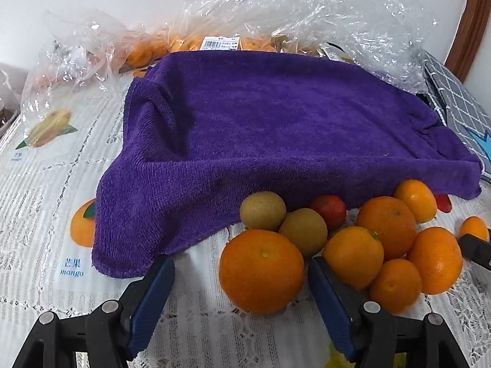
greater camera distance (the purple cloth, the big orange at column 261, row 267):
purple cloth
